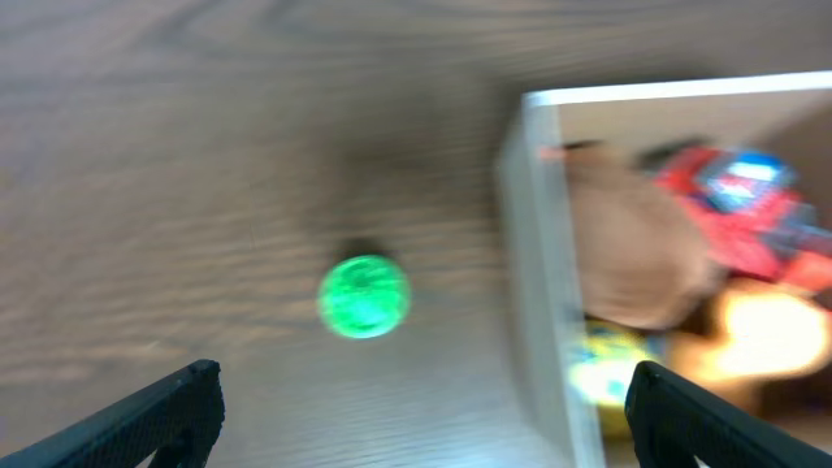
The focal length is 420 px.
The remaining forward travel before the fingers are even with the round green spoked toy at pixel x=365, y=290 is sixteen centimetres.
I need to move sideways to line up with the round green spoked toy at pixel x=365, y=290, and the move is three centimetres to the left.
